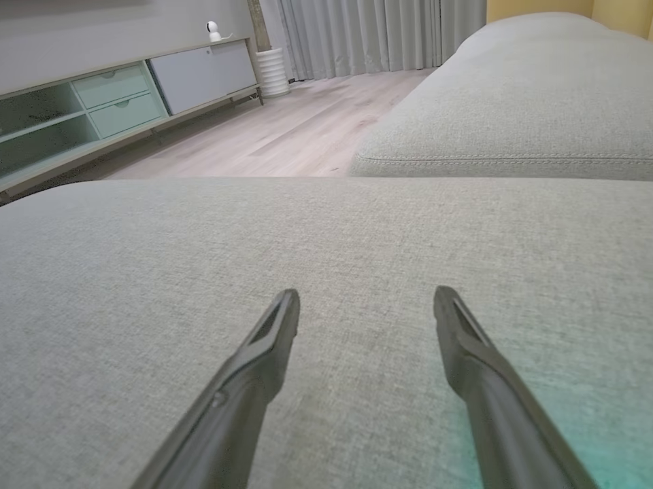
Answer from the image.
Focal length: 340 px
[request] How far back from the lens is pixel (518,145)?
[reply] In camera coordinates, pixel (518,145) has a depth of 35.7 centimeters.
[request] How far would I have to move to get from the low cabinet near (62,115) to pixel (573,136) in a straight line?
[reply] distance from the low cabinet near (62,115) to pixel (573,136) is roughly 219.1 centimeters
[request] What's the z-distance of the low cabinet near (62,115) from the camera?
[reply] The distance from the camera to the low cabinet near (62,115) is 178.9 centimeters.
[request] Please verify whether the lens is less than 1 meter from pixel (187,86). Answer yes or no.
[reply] No
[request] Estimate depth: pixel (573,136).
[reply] The distance between the lens and pixel (573,136) is 33.6 centimeters.
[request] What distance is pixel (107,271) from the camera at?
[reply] The depth of pixel (107,271) is 20.3 centimeters.
